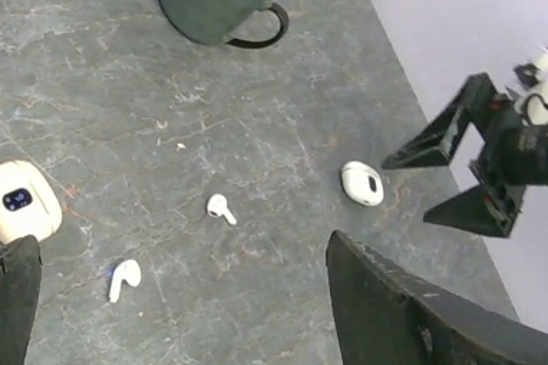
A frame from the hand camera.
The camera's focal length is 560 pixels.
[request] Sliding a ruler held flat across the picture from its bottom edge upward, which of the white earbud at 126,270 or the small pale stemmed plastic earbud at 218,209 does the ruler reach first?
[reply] The white earbud
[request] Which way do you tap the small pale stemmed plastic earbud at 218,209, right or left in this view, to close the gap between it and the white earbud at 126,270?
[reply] Left
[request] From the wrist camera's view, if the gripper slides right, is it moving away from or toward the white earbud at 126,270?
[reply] Away from
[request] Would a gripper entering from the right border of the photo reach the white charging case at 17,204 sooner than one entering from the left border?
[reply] No
